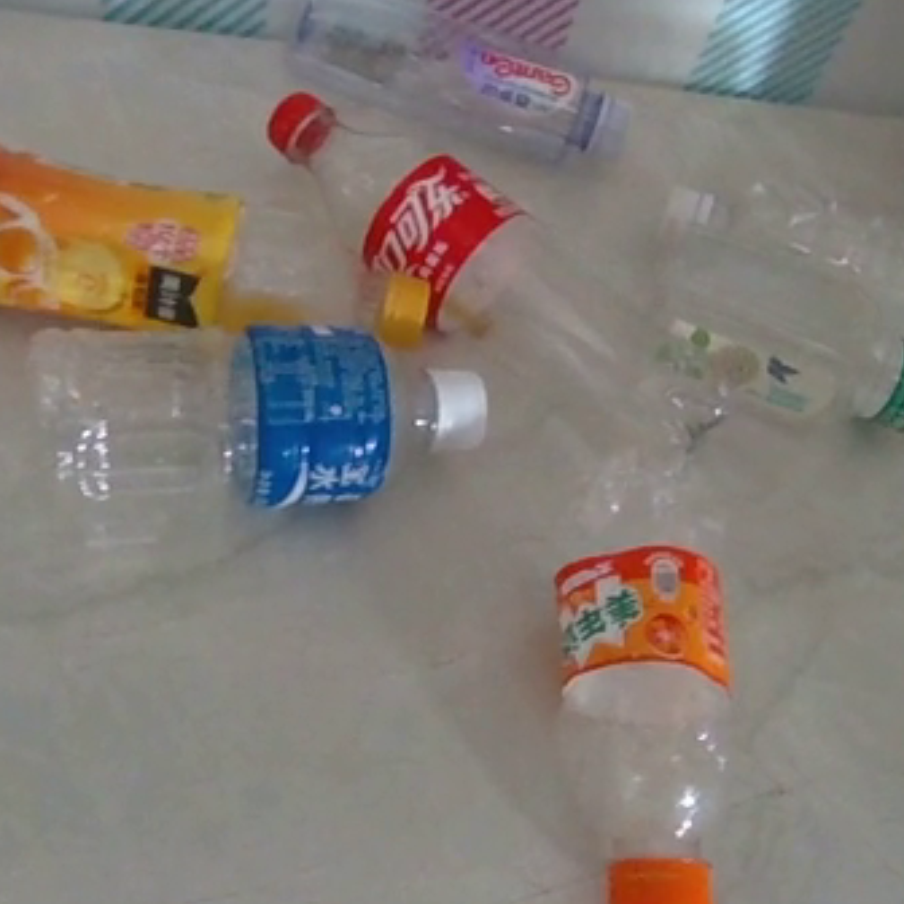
1. Answer with one object name: which is farther from the gripper's fingertips, the green-capped bottle at (813,356) or the orange juice bottle at (63,235)?
The green-capped bottle.
2. Compare the blue-labelled bottle at (275,418) and the red-labelled bottle at (434,224): which one is farther from the gripper's fingertips?
The red-labelled bottle.
3. Please say whether the orange-capped bottle at (644,708) appears left or right of the green-capped bottle at (813,356) in the photo.
Left.
4. Toward the green-capped bottle at (813,356) in the image: is the orange-capped bottle at (644,708) moved up or down?
Up.
